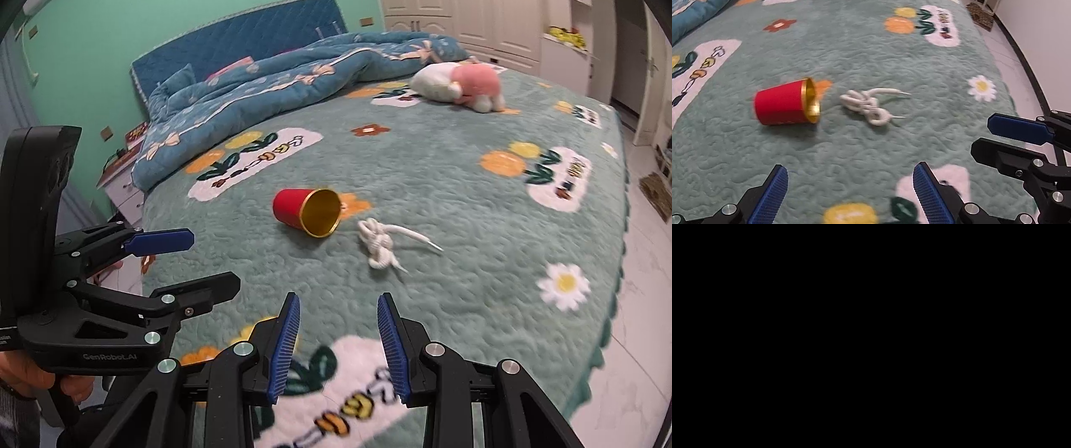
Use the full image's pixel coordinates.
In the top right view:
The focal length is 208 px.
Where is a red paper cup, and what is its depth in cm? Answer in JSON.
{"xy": [782, 105], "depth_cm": 25.6}
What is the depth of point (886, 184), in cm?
24.6
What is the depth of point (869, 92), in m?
0.303
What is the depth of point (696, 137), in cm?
27.1
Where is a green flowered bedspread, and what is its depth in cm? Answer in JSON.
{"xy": [850, 48], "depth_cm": 40.9}
